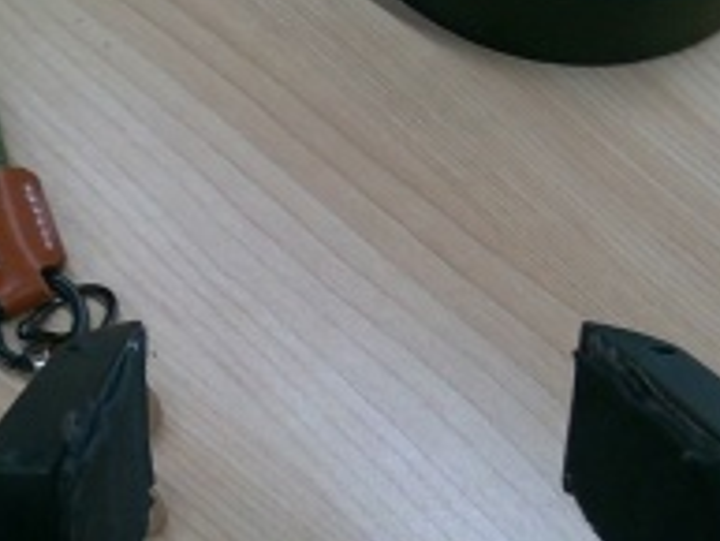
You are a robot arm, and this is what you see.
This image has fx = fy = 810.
Next: the point at x=404, y=311 or the point at x=423, y=42, which is closer to the camera?
Pretty sure it's the point at x=404, y=311.
How far is the point at x=83, y=117 from where the picture was taken? [mm]
Roughly 241 mm.
please estimate depth for the point at x=326, y=445
[mm]
The point at x=326, y=445 sits about 203 mm away.
